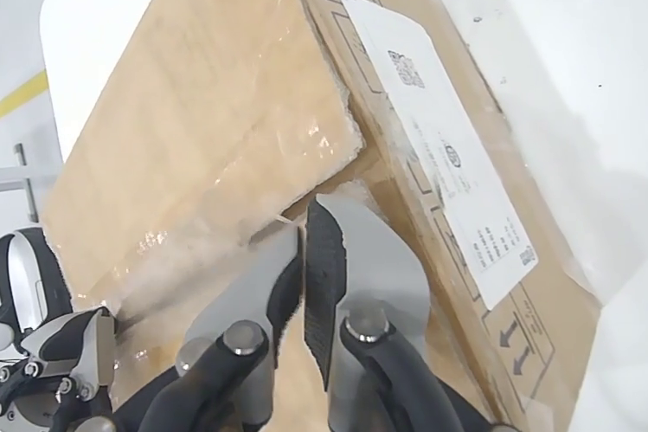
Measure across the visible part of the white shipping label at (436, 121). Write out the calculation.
Actual size ≈ 12.8 cm
Edge pixels: (382, 7), (514, 287)
Size in pixels = √((514 − 382)² + (287 − 7)²) = 310 px
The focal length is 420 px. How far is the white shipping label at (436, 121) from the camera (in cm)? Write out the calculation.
Distance from the camera = focal length × actual size ÷ size in pixels = 420 × 12.8 ÷ 310 = 17.3 cm
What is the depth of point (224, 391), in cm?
7.3
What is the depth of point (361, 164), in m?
0.125
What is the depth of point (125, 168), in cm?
22.1
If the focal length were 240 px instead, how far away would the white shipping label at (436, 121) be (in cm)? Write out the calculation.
Distance from the camera = focal length × actual size ÷ size in pixels = 240 × 12.8 ÷ 310 = 9.9 cm
